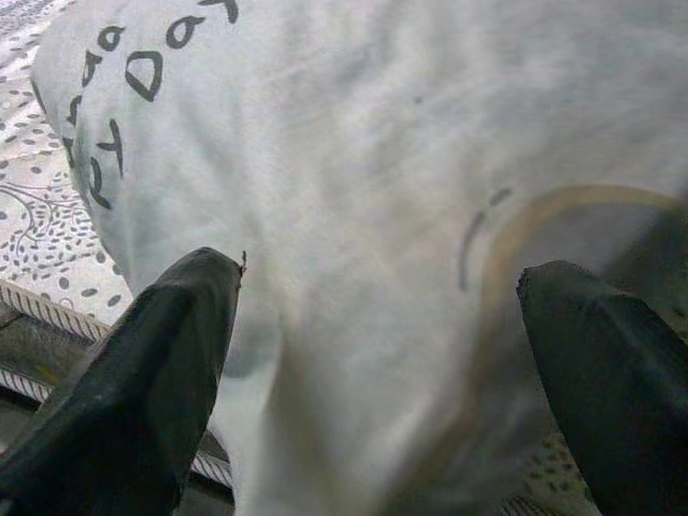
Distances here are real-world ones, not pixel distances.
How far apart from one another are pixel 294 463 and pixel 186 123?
0.113m

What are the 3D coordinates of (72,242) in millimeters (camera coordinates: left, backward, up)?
(179, -287, 9)

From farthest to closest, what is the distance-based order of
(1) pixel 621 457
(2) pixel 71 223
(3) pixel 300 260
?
(2) pixel 71 223 → (3) pixel 300 260 → (1) pixel 621 457

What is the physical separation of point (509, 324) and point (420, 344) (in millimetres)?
24

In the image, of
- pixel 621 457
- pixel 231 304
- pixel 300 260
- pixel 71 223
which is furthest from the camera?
pixel 71 223

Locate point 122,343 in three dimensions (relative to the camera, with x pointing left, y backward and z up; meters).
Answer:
(0.033, -0.064, -0.013)

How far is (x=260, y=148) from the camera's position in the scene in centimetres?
13.3

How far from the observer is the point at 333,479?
0.112 m

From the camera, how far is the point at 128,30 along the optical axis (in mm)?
180

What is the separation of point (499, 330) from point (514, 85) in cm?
7.7

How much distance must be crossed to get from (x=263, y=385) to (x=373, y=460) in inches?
1.44

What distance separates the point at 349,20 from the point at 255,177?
0.063m

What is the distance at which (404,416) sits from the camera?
0.107 meters

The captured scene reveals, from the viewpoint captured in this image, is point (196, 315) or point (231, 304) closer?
point (196, 315)

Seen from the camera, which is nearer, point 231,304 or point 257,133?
point 231,304

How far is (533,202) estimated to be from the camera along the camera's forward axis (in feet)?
0.409

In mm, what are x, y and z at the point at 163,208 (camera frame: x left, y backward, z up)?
(63, -152, 16)

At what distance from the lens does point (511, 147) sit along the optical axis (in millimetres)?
129

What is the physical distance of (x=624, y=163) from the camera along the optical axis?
13.6 centimetres

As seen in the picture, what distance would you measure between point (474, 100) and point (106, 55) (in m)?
0.151

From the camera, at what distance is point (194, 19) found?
0.164 metres

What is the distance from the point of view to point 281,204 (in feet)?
0.413
